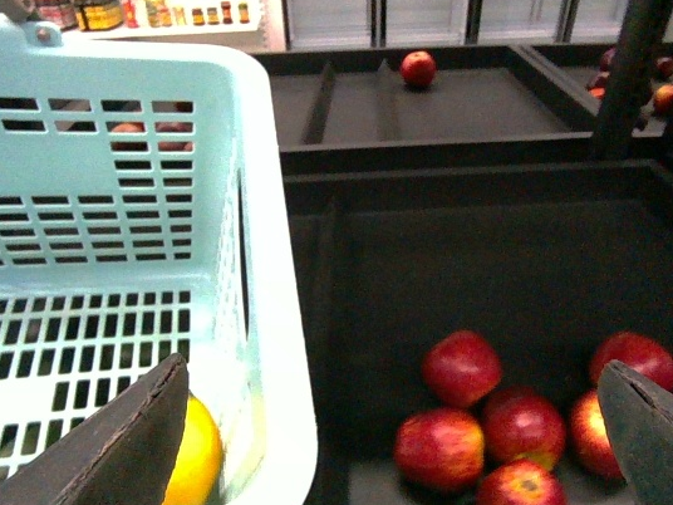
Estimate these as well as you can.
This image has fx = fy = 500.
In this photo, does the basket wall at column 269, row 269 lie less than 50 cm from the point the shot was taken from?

yep

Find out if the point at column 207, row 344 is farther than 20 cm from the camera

yep

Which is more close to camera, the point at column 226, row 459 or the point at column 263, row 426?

point at column 263, row 426

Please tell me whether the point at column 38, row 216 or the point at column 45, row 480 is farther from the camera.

point at column 38, row 216

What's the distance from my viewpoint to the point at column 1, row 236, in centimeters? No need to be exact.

37

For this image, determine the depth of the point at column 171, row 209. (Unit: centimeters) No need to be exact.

37

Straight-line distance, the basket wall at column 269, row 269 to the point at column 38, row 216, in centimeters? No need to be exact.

24

